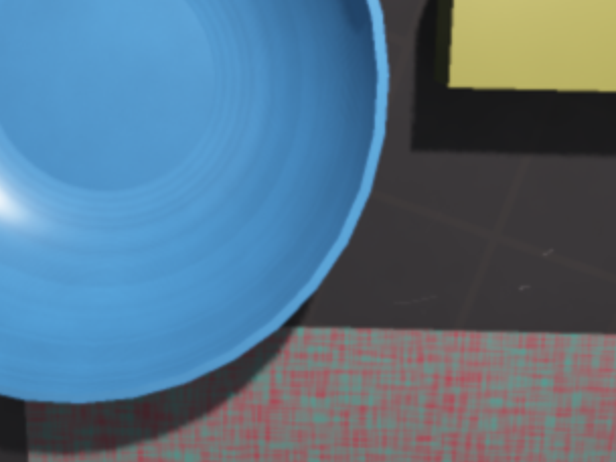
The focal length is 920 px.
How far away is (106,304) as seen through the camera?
1.029 ft

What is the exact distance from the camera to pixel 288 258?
0.955 ft

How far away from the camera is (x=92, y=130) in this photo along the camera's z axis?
32.3 cm

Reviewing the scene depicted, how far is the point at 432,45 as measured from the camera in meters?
0.32

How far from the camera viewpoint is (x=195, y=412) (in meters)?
0.35

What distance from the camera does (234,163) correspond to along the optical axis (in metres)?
0.32
